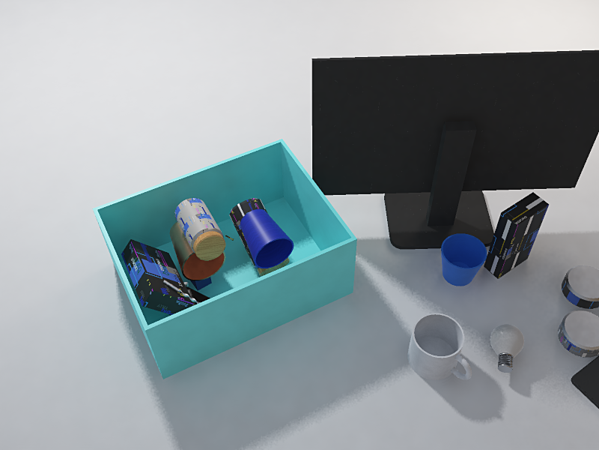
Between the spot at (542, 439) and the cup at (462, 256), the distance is 0.38 metres.
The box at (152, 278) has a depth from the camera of 1.22 metres.
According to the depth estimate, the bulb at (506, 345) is 1.20 metres from the camera.
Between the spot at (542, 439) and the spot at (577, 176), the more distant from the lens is the spot at (577, 176).
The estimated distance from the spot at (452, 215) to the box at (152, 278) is 0.63 metres.
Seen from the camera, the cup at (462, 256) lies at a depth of 1.36 metres.
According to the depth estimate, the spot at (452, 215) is 1.40 metres from the camera.
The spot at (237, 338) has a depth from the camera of 1.25 metres.
